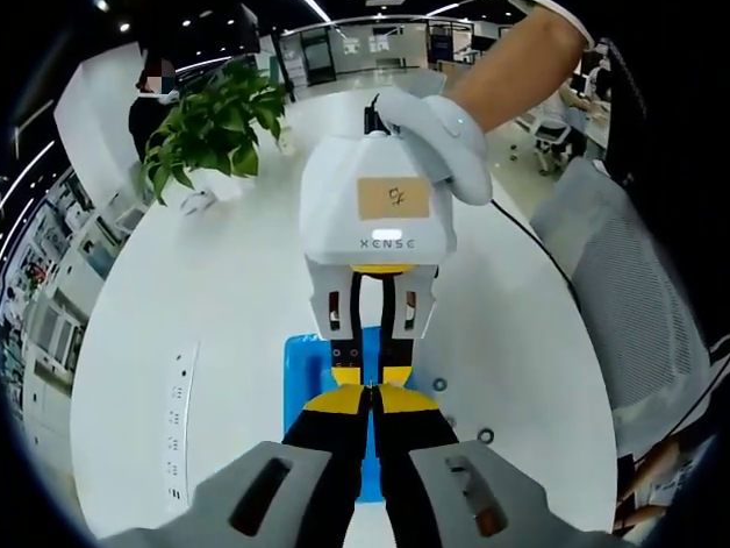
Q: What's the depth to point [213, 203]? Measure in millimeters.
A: 560 millimeters.
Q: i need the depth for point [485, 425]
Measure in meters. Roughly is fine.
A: 0.20 meters.
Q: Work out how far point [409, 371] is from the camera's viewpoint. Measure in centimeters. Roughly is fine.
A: 16 centimeters.
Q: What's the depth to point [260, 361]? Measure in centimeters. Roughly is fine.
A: 28 centimeters.
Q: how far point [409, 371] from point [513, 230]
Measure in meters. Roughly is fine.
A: 0.33 meters.
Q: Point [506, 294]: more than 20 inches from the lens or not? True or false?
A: False.
